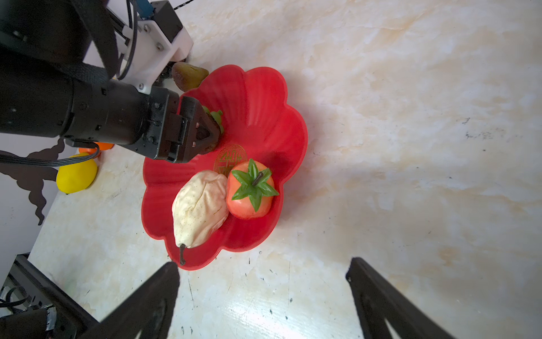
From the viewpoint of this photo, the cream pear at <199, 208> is 21 cm away.
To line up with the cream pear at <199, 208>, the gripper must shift left.
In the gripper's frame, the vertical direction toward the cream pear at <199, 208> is down.
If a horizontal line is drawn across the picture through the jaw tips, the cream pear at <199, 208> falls above it.
